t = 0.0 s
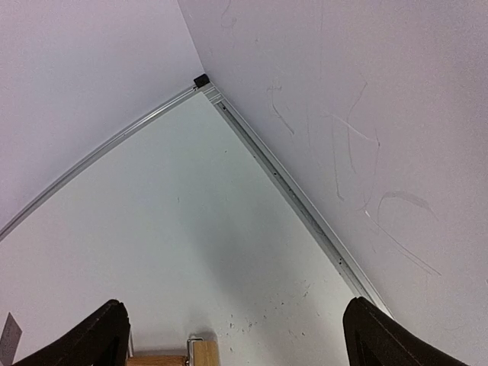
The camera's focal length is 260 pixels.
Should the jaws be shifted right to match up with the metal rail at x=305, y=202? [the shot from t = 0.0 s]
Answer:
yes
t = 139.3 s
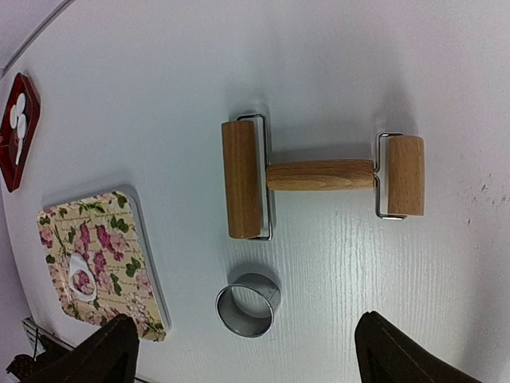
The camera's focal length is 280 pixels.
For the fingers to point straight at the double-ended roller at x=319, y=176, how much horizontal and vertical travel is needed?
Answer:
right 5.3 cm, up 0.4 cm
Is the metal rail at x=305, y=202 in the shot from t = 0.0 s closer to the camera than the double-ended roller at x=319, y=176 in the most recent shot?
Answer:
no
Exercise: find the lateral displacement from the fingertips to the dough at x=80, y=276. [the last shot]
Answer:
left 29.0 cm
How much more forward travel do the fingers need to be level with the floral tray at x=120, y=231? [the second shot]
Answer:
approx. 21.7 cm
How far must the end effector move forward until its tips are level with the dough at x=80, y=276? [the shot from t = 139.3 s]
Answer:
approx. 22.8 cm
